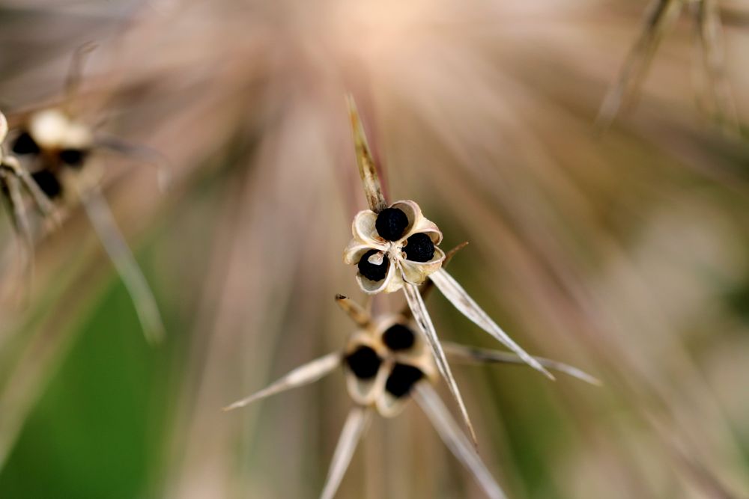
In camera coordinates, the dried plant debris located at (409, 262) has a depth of 4.5 inches.
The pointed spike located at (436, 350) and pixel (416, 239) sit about 0.4 inches from each other.
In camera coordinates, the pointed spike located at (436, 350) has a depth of 4.5 inches.
